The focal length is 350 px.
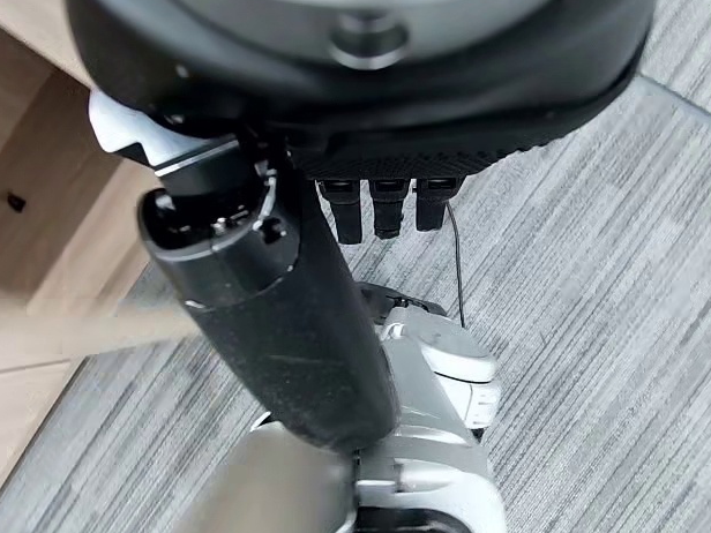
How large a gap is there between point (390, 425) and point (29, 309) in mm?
681

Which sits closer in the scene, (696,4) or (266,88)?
(266,88)

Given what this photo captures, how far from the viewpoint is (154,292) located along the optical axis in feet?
1.99

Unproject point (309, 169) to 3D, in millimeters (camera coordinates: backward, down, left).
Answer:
(-68, -19, 9)

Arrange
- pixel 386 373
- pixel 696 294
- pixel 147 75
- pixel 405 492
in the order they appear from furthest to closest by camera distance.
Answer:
pixel 696 294
pixel 405 492
pixel 386 373
pixel 147 75

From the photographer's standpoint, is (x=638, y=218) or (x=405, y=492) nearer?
(x=405, y=492)

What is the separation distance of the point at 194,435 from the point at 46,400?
265 mm

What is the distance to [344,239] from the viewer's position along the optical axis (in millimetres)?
173

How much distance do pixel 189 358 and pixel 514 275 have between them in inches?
22.03

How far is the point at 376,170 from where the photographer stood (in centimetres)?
7.0

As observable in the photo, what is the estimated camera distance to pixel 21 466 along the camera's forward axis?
0.64 meters

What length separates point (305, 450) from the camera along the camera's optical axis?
5.26 inches

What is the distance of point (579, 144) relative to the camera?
0.56 m

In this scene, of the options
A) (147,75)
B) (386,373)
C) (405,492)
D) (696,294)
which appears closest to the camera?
(147,75)

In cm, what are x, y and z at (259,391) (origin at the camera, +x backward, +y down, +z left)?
(-7.4, 2.7, 2.0)

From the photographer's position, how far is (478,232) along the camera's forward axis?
56.4 cm

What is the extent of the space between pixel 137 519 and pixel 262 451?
68.9 cm

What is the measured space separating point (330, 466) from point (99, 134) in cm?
12.2

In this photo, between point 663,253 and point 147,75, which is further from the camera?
point 663,253

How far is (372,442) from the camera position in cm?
12.0

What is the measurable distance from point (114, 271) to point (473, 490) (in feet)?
2.00

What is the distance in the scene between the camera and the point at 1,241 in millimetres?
553

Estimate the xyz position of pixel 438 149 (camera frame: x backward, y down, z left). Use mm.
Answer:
(-60, -20, -14)
